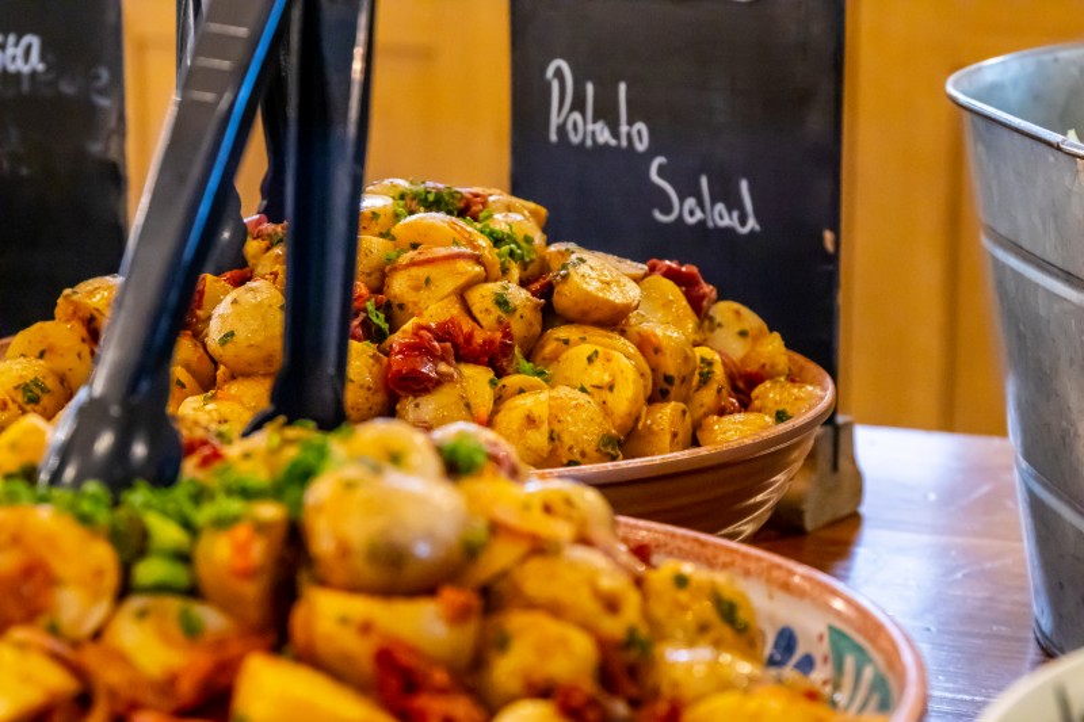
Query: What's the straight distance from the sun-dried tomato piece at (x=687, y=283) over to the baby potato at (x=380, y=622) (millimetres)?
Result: 436 millimetres
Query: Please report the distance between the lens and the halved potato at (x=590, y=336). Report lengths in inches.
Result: 35 inches
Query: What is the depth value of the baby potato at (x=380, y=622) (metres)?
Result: 0.57 metres
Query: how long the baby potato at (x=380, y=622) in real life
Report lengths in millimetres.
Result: 48 millimetres
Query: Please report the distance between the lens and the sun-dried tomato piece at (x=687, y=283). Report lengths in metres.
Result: 0.98 metres
